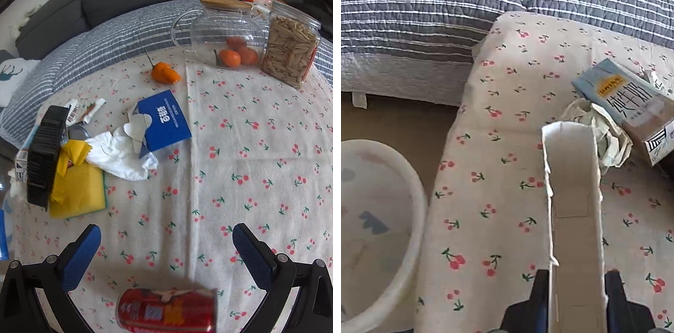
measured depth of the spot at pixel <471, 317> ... 18.5 centimetres.
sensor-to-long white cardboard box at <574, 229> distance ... 11.4 centimetres.
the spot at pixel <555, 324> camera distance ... 9.6 centimetres.
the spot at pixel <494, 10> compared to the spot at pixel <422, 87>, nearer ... The spot at pixel <494, 10>.
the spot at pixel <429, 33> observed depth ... 49.1 centimetres.
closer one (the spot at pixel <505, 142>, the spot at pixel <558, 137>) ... The spot at pixel <558, 137>.
